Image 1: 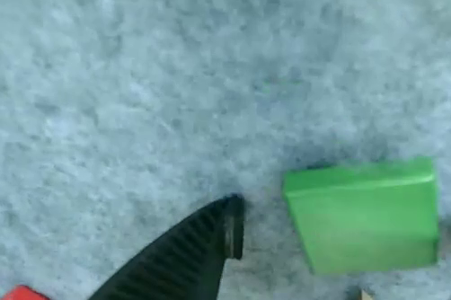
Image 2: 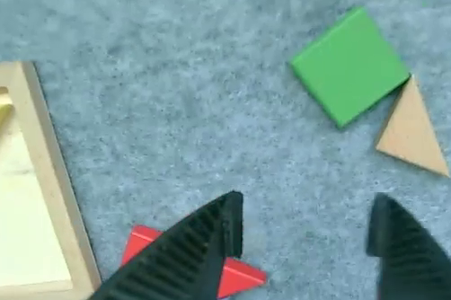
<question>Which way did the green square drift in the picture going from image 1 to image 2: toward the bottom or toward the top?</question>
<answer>Toward the top.</answer>
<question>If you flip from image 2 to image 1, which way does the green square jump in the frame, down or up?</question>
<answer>Down.</answer>
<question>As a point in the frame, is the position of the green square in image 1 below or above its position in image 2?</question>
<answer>Below.</answer>
